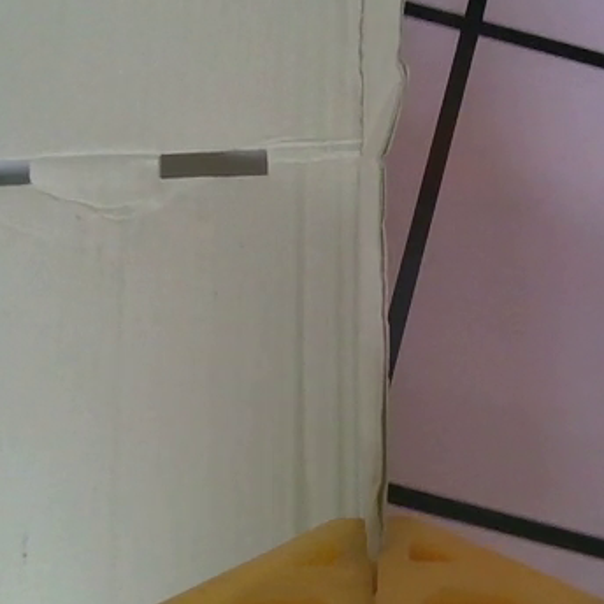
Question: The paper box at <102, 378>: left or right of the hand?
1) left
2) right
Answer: 1) left

